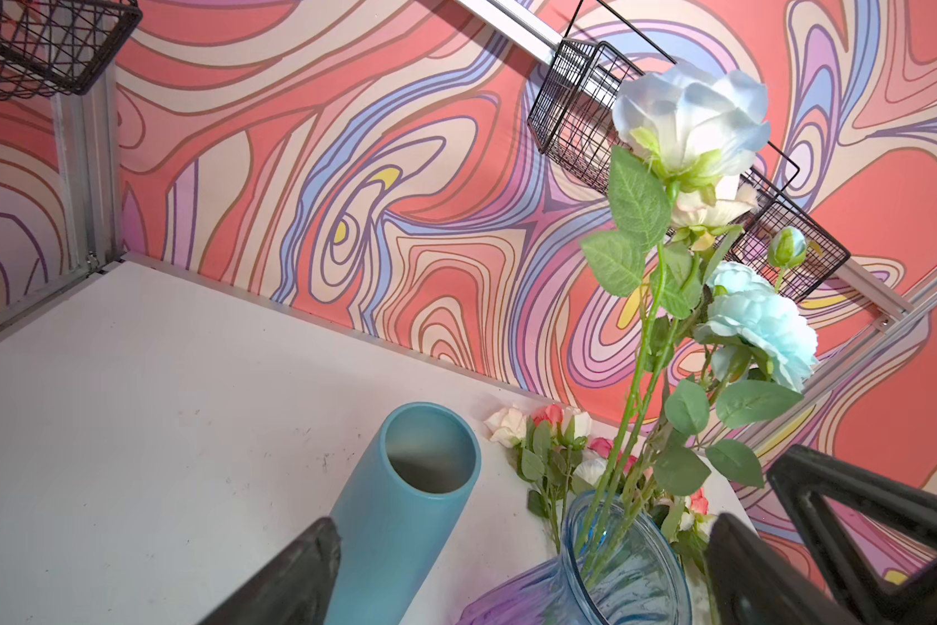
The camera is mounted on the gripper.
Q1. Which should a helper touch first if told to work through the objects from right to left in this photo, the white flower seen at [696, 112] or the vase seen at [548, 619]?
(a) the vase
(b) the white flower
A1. (b)

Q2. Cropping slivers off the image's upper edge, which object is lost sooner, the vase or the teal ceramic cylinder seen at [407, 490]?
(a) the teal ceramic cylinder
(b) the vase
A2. (a)

